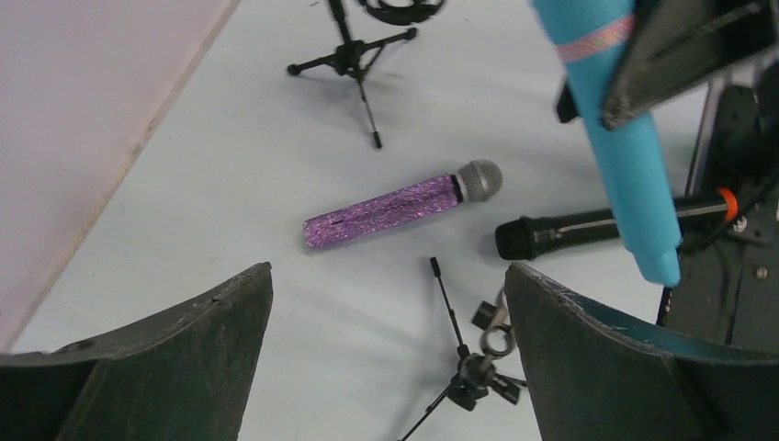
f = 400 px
Compared with the jaws, is the cylindrical purple glitter microphone seen at column 439, row 193 on the left or the right?

Right.

Compared with the jaws, is the light blue microphone seen at column 588, row 25 on the left or the right?

Right.

find the forward offset of the cylindrical purple glitter microphone seen at column 439, row 193 from the fingertips along the approach axis
[millimetres] No need to be exact. Don't use digits.

Two hundred thirty-three millimetres.

Going 270 millimetres along the direction the fingers point: short of the light blue microphone seen at column 588, row 25 still? True or false?

False.

